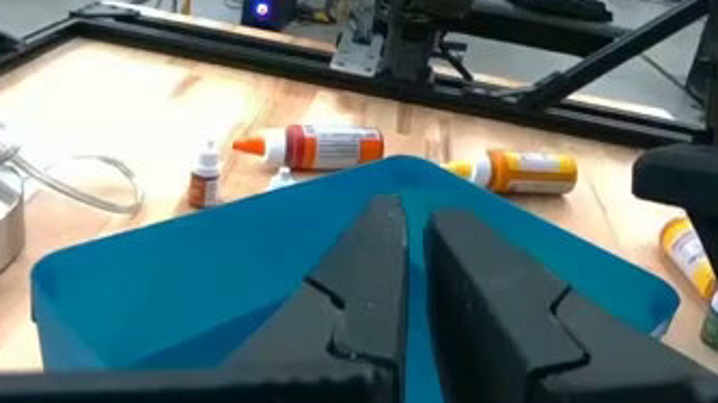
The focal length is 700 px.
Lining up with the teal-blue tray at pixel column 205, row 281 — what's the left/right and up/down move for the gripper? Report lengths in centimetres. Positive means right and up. [-8.9, -14.8]
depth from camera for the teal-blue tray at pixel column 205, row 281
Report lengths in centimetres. 35.3
